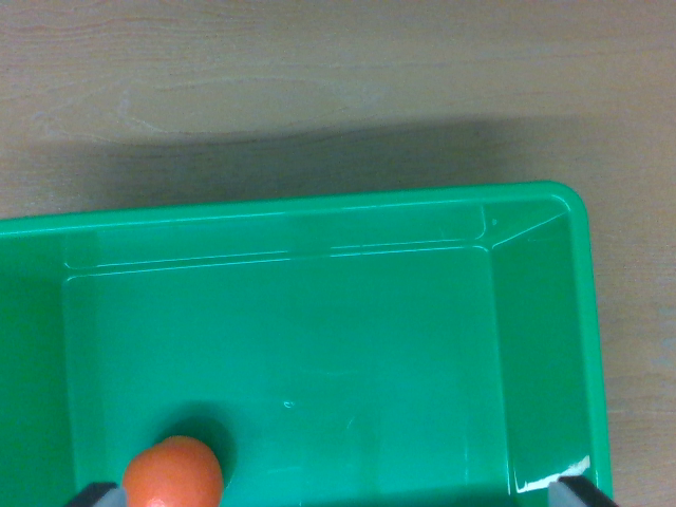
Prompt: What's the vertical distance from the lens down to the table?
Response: Approximately 52.8 cm.

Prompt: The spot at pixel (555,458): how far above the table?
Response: Approximately 7.7 cm.

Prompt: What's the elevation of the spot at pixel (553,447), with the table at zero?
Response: Approximately 7.5 cm.

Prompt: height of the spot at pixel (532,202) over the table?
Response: Approximately 12.4 cm.

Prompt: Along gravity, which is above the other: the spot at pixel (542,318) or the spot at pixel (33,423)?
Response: The spot at pixel (542,318).

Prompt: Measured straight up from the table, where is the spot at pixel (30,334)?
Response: Approximately 4.6 cm.

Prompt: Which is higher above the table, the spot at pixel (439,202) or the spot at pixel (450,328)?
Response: The spot at pixel (439,202).

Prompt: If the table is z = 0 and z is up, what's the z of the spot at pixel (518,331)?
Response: Approximately 4.2 cm.

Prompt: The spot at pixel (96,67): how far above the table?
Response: Approximately 0.0 cm.

